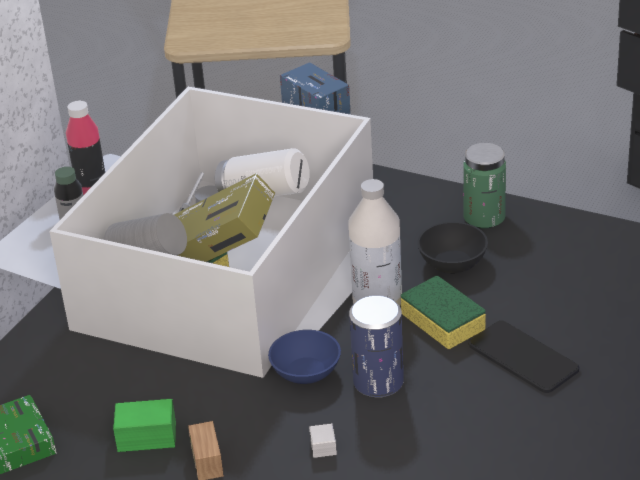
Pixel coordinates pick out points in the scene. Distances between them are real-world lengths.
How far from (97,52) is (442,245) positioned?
251.8 centimetres

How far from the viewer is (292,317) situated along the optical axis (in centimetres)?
204.0

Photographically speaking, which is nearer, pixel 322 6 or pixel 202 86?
pixel 322 6

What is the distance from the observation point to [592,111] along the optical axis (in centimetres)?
404.9

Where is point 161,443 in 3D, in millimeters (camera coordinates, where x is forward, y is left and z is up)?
(1879, 199, -256)

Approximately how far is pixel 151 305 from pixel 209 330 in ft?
0.285

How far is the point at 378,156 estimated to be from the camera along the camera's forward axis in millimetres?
3929

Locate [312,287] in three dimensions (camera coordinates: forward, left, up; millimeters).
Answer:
(2089, 10, -66)

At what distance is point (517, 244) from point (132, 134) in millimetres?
2083

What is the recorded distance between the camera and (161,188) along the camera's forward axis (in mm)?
2250

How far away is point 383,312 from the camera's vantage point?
74.26 inches

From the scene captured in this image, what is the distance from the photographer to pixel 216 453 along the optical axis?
5.965 ft

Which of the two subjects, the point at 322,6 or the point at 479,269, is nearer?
the point at 479,269

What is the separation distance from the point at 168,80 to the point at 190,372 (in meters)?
2.421

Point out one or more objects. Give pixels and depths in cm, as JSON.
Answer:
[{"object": "bowl", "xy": [304, 356], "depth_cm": 200.6}]

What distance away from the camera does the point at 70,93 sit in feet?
14.088

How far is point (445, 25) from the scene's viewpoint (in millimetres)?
4495

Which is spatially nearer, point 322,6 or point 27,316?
point 27,316
